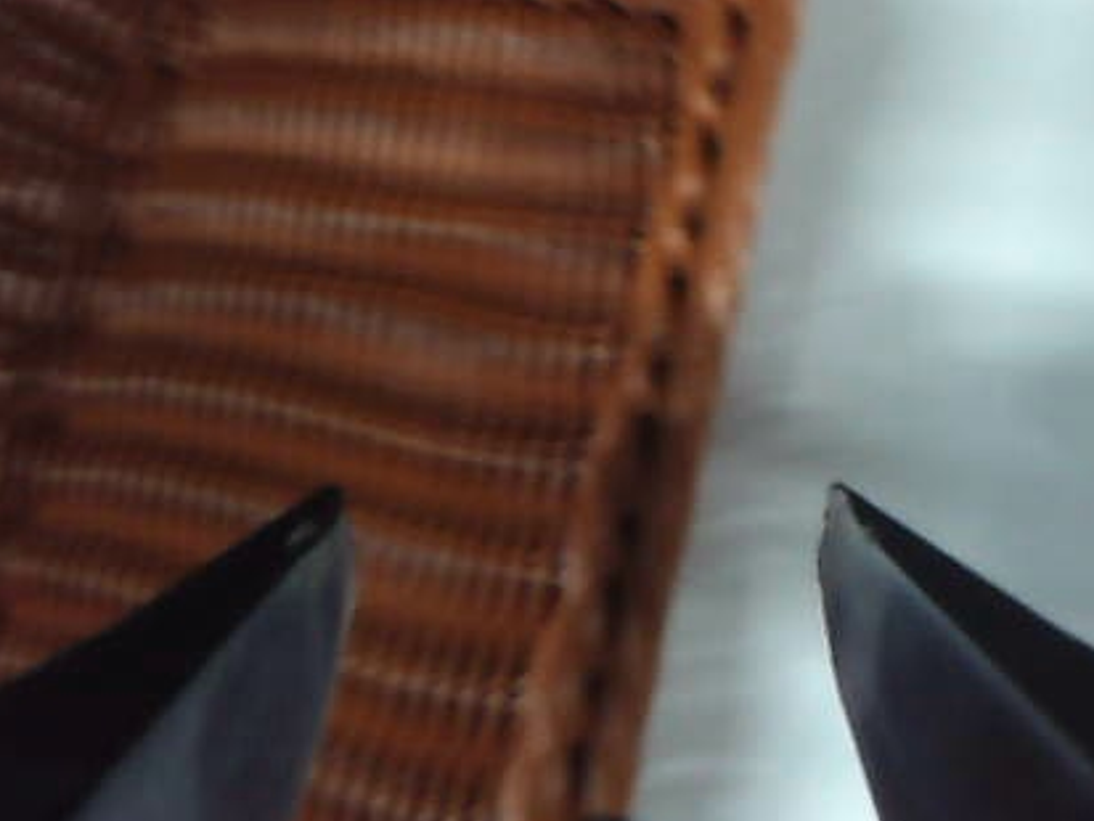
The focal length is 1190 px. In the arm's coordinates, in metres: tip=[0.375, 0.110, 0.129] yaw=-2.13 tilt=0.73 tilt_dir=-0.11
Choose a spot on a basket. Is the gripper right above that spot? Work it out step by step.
Basket: pixel (303, 292)
Where the gripper would land: (790, 601)
Error right in the picture ≈ -0.101 m
Error up in the picture ≈ 0.064 m
Picture right, in the arm's axes = (cos(yaw), sin(yaw)) = (cos(-2.13), sin(-2.13)) = (-0.531, -0.848)
Picture up, in the arm's axes = (-sin(yaw), cos(yaw)) = (0.848, -0.531)
Move = error right × picture right + error up × picture up = -0.101 × (-0.531, -0.848) + 0.064 × (0.848, -0.531) = (0.108, 0.052) m
Goal = tip + move = (0.375, 0.110) + (0.108, 0.052) = (0.483, 0.162) m
Distance to move = √(0.108² + 0.052²) = 0.120 m
Lined up (within 0.02 m)? 0.120 ≥ 0.02, so no
